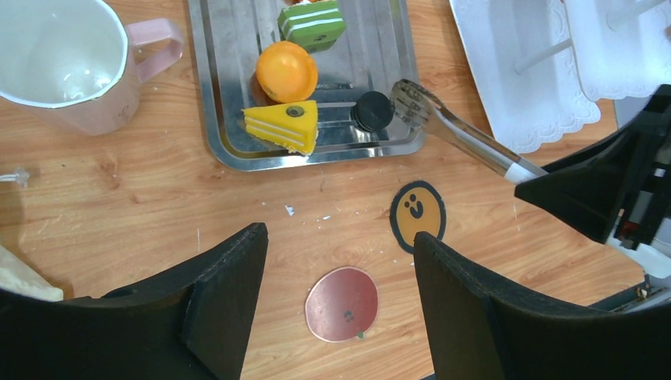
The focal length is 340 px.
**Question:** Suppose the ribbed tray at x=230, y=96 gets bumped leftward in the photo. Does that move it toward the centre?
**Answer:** no

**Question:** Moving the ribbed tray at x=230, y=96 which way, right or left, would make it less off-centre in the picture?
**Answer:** right

